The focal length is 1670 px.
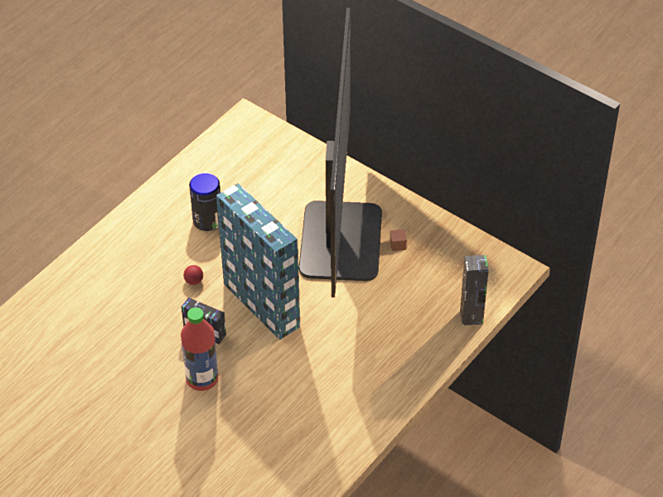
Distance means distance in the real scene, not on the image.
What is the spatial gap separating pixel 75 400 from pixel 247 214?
0.51 metres

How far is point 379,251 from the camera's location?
11.767 feet

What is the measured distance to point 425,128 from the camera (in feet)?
12.54

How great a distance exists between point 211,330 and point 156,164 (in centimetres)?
181.2

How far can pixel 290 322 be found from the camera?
134.91 inches

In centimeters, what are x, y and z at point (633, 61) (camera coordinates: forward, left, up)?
(528.8, -95.5, 59.1)

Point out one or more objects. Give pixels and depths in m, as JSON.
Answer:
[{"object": "ball", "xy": [193, 274], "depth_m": 3.509}, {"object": "can", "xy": [205, 200], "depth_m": 3.561}]

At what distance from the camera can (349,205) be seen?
3674 millimetres

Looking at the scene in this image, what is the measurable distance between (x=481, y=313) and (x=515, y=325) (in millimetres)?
657

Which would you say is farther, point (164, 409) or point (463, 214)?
point (463, 214)

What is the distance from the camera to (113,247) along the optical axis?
3.61 meters

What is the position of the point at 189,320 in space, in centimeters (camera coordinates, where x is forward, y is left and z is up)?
(322.6, 27.4, -14.0)

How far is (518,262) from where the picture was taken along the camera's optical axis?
3575 millimetres

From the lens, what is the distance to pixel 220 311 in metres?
3.39

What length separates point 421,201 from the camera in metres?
3.69

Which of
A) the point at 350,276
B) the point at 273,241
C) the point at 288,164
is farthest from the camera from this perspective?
the point at 288,164

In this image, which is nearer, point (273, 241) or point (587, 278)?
point (273, 241)

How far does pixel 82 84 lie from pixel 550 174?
2.06m
